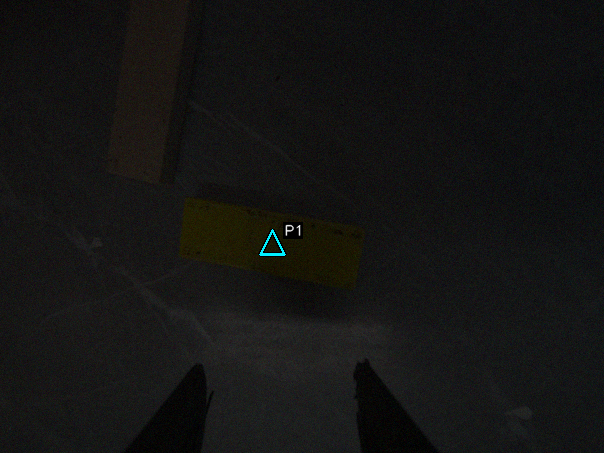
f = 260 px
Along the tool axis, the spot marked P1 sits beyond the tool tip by 5 centimeters.
